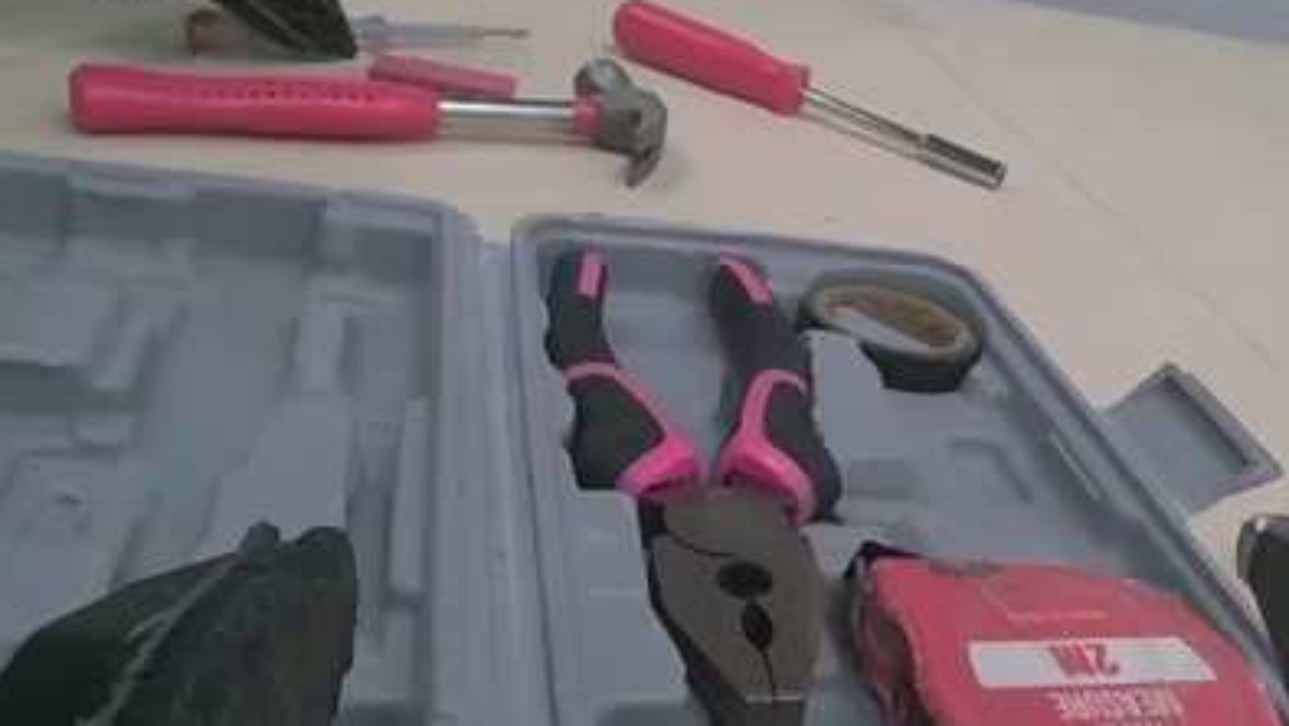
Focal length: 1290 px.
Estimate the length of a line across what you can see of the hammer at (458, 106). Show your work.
Real span ≈ 17.9 cm
Edges: (77, 70), (667, 127)
Span in the image = √((667 − 77)² + (127 − 70)²) = 593 px
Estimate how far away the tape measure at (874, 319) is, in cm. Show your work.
Real span ≈ 4.3 cm
Edges: (819, 285), (963, 375)
Span in the image = √((963 − 819)² + (375 − 285)²) = 170 px
Depth = focal length × real span ÷ span in the image = 1290 × 4.3 ÷ 170 = 32.6 cm
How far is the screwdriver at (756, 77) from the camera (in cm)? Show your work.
Real span ≈ 17.8 cm
Edges: (618, 20), (1002, 178)
Span in the image = √((1002 − 618)² + (178 − 20)²) = 415 px
Depth = focal length × real span ÷ span in the image = 1290 × 17.8 ÷ 415 = 55.3 cm
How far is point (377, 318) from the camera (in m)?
0.288
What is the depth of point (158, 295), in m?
0.278
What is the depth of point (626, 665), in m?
0.188
